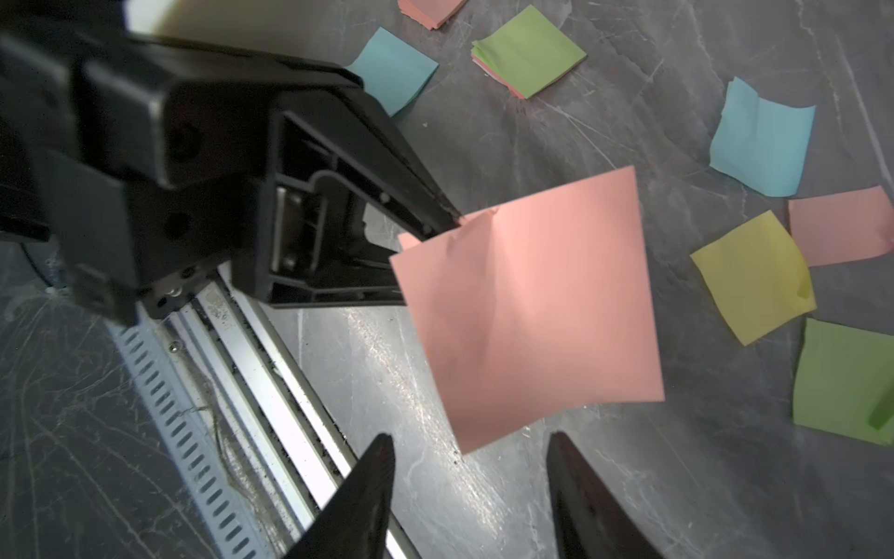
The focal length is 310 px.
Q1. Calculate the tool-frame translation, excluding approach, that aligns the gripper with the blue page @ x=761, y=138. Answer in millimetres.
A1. It's 248 millimetres right and 66 millimetres up.

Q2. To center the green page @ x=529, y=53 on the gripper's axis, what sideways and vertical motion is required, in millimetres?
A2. Move 62 millimetres right and 129 millimetres up.

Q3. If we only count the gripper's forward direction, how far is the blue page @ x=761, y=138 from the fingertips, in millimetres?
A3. Around 217 millimetres to go.

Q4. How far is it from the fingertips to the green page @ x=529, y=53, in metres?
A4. I estimate 0.317 metres.

